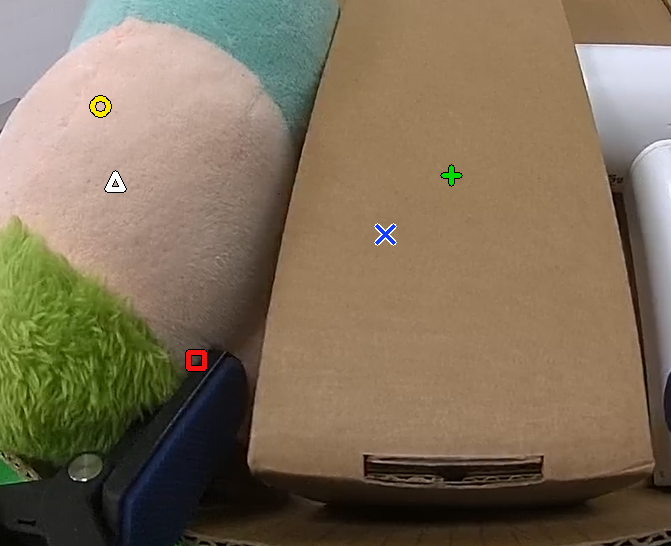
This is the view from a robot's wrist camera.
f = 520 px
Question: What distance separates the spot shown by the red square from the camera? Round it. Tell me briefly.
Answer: It's 4 inches away.

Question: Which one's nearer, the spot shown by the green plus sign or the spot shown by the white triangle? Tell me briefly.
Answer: The spot shown by the white triangle is nearer.

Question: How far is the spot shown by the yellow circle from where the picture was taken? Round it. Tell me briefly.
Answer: 4 inches from the camera.

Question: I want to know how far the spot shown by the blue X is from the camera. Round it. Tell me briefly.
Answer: 5 inches.

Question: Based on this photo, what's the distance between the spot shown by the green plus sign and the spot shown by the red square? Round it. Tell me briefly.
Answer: About 3 inches apart.

